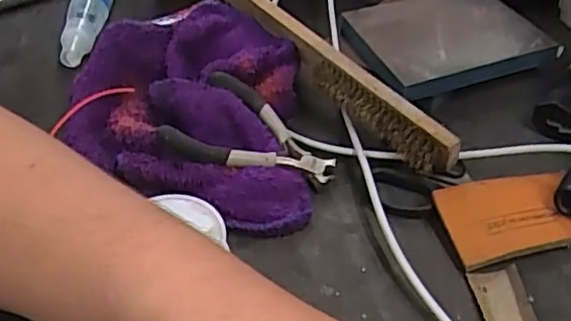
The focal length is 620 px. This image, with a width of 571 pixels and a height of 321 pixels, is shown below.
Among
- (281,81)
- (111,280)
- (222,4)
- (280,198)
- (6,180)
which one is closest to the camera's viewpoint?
(111,280)

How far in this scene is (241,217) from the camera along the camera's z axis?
33.1 cm

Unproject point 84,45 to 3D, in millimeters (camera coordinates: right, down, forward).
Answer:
(-144, -82, 448)

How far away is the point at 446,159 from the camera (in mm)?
334

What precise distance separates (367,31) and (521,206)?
180mm

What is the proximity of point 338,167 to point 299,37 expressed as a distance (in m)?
0.093

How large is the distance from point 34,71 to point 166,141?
0.182 metres

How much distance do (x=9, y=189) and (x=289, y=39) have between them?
0.683 feet

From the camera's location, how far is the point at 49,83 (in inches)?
17.75

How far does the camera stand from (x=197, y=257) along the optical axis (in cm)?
21.8

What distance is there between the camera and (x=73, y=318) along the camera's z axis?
0.235 m

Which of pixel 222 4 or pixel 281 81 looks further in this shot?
pixel 222 4

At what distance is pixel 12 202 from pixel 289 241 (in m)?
0.137

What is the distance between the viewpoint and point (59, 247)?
0.752 ft

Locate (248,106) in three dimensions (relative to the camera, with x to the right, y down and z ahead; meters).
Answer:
(-0.022, -0.032, 0.371)

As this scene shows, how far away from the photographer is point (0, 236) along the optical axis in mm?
244

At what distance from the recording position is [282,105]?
1.280 ft

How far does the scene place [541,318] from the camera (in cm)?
29.0

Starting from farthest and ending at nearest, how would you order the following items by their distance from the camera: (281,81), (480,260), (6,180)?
1. (281,81)
2. (480,260)
3. (6,180)

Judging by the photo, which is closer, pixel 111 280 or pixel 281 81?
pixel 111 280

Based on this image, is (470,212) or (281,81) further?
(281,81)

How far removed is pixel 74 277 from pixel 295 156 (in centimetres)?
16.2

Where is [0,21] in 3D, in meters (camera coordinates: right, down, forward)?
(-0.230, -0.112, 0.506)
